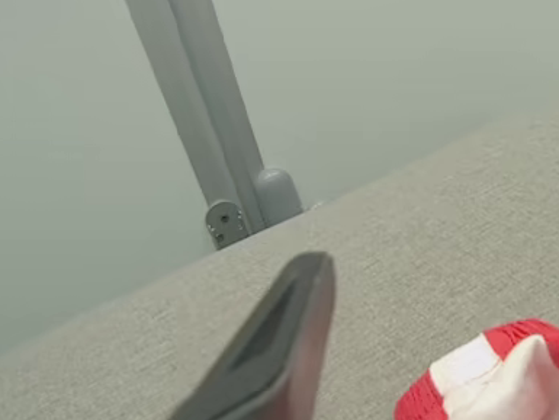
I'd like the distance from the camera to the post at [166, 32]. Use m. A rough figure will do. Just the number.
0.68
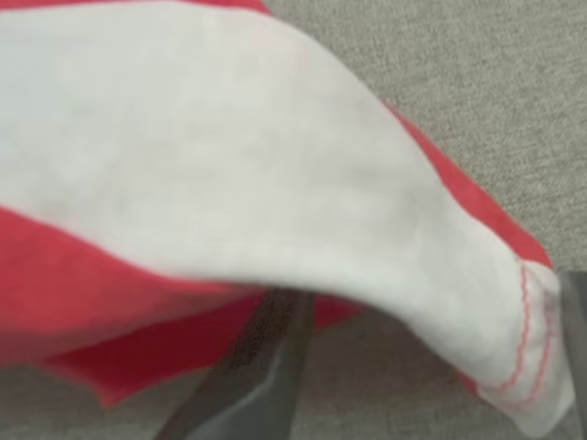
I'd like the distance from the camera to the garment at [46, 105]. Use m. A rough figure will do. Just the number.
0.09
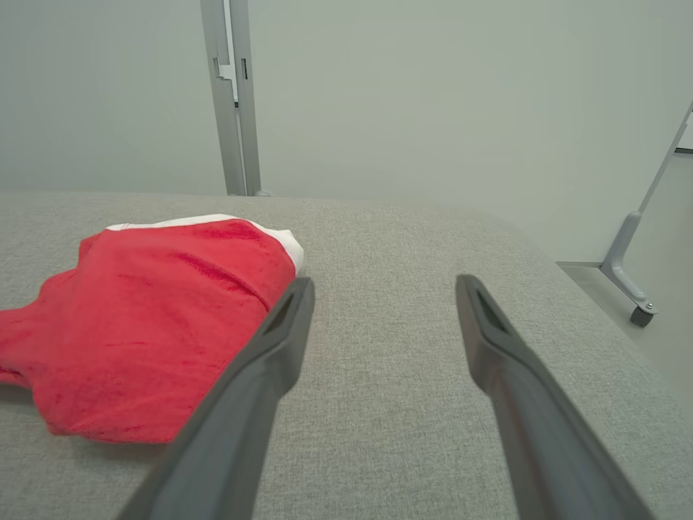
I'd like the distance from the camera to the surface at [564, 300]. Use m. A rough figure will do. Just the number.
0.33
